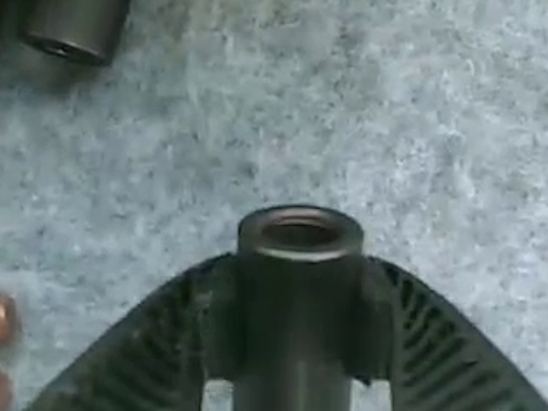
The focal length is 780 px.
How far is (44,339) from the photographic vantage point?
0.537 ft

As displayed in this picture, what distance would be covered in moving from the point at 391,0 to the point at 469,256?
55 millimetres

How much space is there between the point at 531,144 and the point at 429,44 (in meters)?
0.029

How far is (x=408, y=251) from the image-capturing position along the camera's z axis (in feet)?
0.511

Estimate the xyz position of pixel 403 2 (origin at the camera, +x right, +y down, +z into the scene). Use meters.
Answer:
(0.027, -0.042, 0.158)

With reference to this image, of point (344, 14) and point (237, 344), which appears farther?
point (344, 14)

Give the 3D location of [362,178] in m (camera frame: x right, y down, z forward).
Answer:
(0.018, -0.005, 0.157)

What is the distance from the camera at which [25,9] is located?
15.8 cm

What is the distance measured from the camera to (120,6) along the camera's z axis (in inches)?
6.27

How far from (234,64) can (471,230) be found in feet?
0.194

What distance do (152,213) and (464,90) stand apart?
68 millimetres

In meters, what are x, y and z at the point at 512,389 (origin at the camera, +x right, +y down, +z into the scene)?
(0.029, 0.023, 0.095)

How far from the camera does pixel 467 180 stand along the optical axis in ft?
0.507

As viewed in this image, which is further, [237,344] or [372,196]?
[372,196]

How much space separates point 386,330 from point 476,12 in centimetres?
7.6

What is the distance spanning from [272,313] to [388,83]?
0.062 meters

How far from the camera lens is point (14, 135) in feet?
0.548

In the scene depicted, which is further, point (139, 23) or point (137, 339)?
point (139, 23)

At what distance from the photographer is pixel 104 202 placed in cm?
16.4

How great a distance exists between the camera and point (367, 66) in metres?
0.158

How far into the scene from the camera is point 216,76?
16.2 cm
